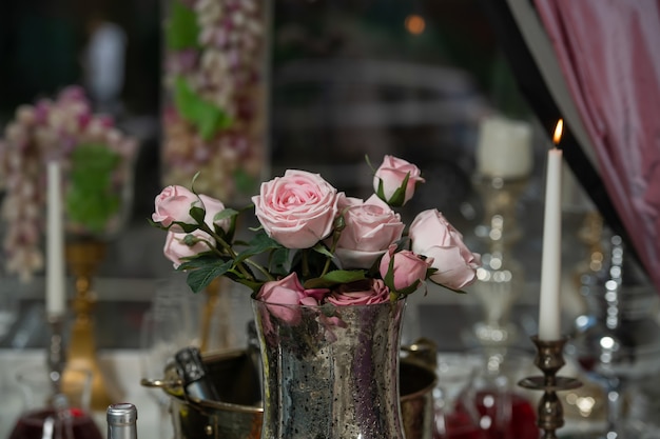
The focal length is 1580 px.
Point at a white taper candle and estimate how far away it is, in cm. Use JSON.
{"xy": [551, 252], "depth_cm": 175.2}
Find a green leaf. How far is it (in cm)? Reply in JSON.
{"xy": [92, 186], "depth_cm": 242.9}
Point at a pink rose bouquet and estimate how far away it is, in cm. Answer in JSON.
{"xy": [316, 241], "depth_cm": 156.6}
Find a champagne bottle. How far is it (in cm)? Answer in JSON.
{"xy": [195, 375], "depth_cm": 172.7}
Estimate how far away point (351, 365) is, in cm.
156.6
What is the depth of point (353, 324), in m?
1.555
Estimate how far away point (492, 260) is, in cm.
247.2
